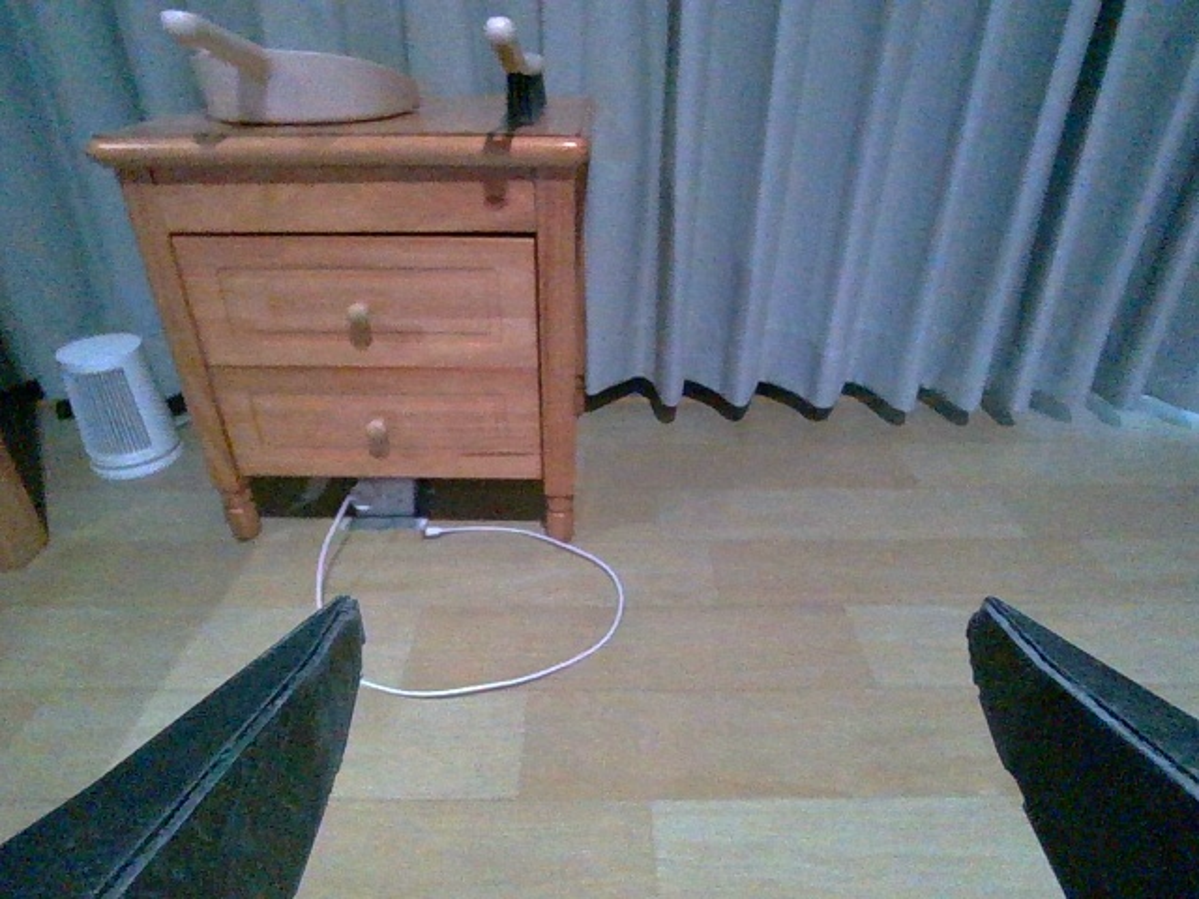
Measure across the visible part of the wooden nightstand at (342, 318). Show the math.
Real size: about 46.5 cm
Endpoints: (163, 318), (583, 318)
Size in pixels = 583 - 163 = 420 px
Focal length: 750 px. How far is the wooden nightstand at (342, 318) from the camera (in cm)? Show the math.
Depth = focal length * real size / size in pixels = 750 * 46.5 / 420 = 83.0 cm
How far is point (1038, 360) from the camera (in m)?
1.191
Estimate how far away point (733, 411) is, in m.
1.303
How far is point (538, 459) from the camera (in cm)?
93.3
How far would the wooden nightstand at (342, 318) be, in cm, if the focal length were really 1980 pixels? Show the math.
Depth = focal length * real size / size in pixels = 1980 * 46.5 / 420 = 219.2 cm
